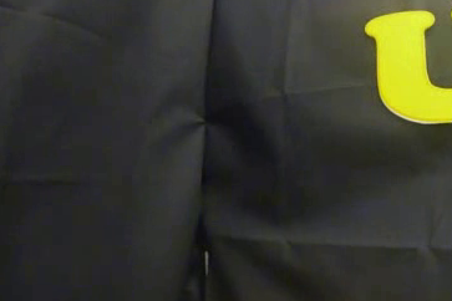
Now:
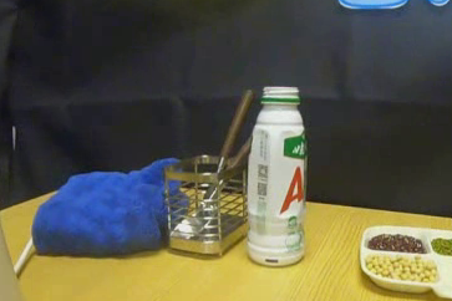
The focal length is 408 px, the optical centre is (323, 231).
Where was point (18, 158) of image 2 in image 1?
[213, 285]
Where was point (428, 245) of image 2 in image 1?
out of view
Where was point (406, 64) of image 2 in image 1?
out of view
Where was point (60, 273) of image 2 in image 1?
out of view
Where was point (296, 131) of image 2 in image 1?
out of view
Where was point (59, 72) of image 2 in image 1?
[275, 203]
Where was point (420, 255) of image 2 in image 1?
out of view
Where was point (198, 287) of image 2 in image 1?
out of view
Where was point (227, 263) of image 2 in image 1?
out of view
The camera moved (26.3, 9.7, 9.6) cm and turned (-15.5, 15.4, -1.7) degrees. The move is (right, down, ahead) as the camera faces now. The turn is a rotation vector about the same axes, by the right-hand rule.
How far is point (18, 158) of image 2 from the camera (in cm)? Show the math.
Match in image 1: (213, 285)
Lens distortion: too large to triangulate
Estimated depth ~ 83.4 cm
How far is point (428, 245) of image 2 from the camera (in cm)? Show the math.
Match in image 1: out of view, so can't triangulate
Estimated depth ~ 47.3 cm
